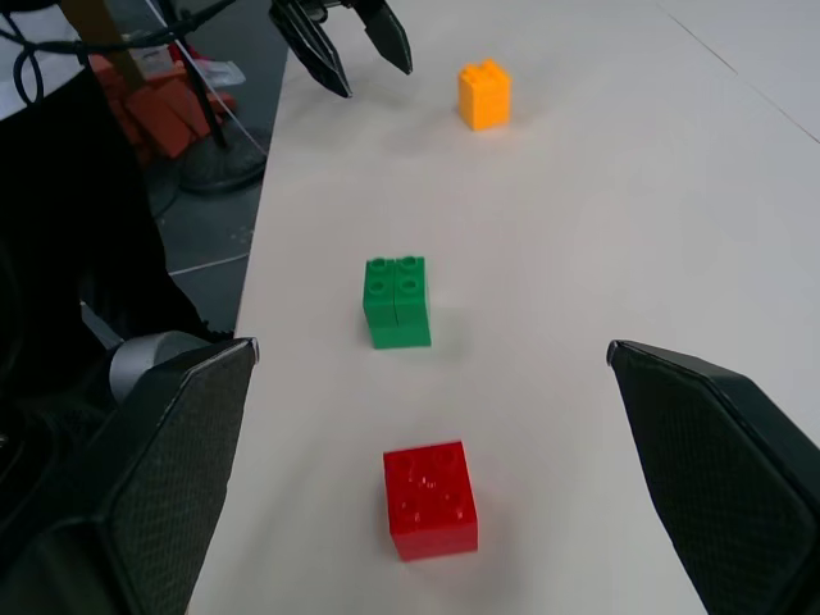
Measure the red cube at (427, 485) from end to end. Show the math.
Physical size ≈ 4.1 cm
Edge pixels: (421, 447), (438, 554)
Size in pixels = √((438 − 421)² + (554 − 447)²) = 108 px
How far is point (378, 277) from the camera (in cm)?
25.2
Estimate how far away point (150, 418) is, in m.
0.06
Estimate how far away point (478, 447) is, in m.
0.22
